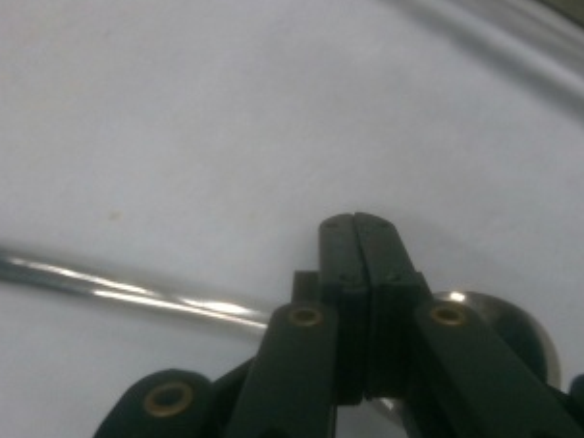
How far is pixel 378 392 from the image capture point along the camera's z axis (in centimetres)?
7.4

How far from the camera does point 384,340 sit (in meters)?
0.073

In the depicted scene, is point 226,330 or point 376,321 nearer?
point 376,321

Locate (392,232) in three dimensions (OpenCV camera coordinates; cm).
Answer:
(2.2, 0.3, 8.9)

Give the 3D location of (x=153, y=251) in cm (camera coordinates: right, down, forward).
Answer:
(-3.8, 0.9, 11.9)

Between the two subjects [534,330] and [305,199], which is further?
[305,199]

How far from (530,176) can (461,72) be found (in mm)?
37

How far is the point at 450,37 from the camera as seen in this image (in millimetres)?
127

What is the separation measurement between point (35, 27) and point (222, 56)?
0.202 ft

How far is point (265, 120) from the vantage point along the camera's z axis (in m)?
0.125

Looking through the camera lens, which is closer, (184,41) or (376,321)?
(376,321)

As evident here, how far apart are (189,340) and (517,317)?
83 mm

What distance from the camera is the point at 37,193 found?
125mm

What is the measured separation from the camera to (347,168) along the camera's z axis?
0.120 metres

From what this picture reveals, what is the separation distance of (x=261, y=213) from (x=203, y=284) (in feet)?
0.082

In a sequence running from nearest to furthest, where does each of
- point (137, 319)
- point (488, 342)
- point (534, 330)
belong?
point (488, 342) → point (534, 330) → point (137, 319)

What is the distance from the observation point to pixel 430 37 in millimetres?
127

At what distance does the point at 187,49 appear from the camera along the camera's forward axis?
0.433 ft

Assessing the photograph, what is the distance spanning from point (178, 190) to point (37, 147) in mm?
45

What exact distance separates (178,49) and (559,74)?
11.7 cm

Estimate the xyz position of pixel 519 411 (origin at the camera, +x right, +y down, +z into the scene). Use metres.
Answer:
(0.027, 0.023, 0.048)

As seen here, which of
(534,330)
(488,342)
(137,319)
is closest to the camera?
(488,342)

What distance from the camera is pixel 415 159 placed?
0.119 metres
